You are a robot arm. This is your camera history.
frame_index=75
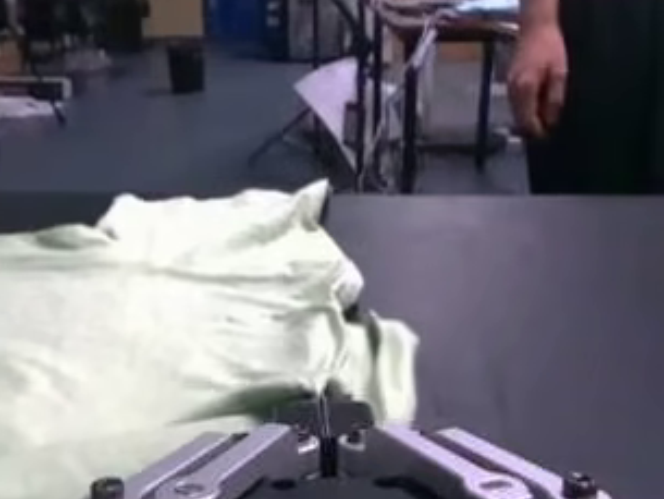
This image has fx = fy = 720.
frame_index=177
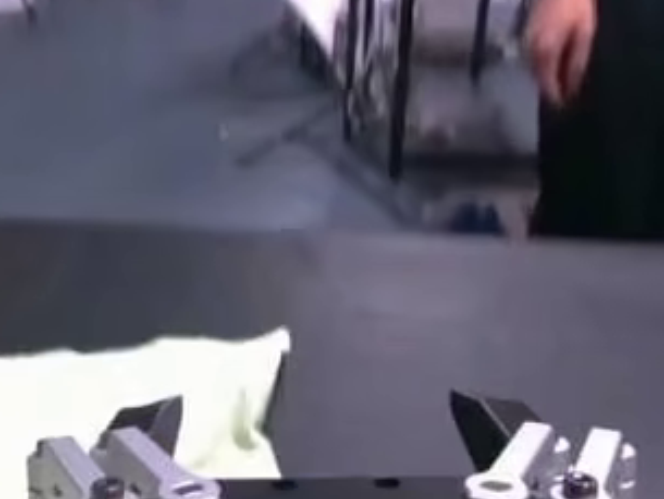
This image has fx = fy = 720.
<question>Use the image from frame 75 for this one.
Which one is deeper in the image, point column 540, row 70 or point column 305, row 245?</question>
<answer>point column 540, row 70</answer>
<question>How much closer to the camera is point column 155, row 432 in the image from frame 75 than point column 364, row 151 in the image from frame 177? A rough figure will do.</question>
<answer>225 cm</answer>
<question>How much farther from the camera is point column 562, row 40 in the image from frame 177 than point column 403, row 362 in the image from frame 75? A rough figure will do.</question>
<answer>51 cm</answer>
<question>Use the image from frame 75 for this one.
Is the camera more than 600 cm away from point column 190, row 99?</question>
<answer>no</answer>
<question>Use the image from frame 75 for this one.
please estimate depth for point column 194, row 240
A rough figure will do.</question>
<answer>47 cm</answer>
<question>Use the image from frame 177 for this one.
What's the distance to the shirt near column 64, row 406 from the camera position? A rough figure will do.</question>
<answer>32 cm</answer>
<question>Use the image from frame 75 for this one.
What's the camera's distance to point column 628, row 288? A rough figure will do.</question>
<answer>42 cm</answer>
